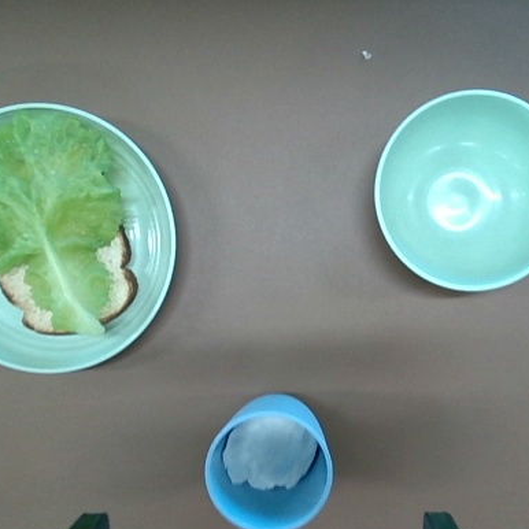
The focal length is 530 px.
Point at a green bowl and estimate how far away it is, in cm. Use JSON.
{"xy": [476, 173], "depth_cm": 39.6}
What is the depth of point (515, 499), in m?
0.433
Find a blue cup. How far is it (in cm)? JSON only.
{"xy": [277, 510], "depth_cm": 36.1}
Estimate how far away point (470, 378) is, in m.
0.425
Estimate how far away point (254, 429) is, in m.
0.384
